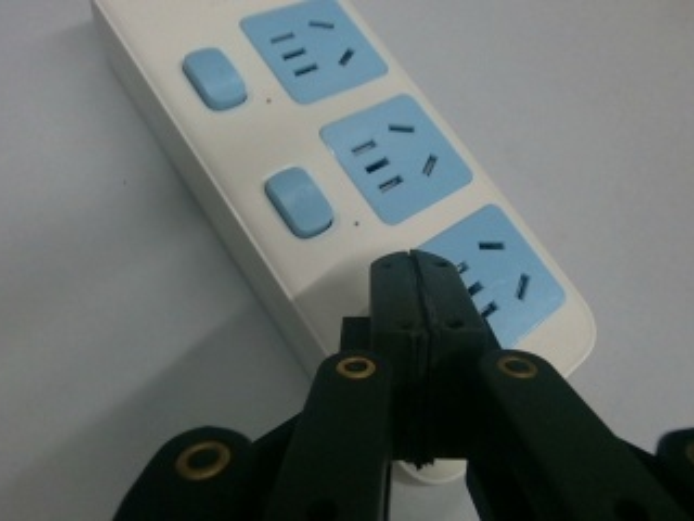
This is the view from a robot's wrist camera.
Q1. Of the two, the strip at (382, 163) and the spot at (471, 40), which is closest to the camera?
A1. strip at (382, 163)

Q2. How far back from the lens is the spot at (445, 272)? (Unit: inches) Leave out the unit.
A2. 3.7

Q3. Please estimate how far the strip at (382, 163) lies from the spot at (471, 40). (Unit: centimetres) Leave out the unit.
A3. 10.9

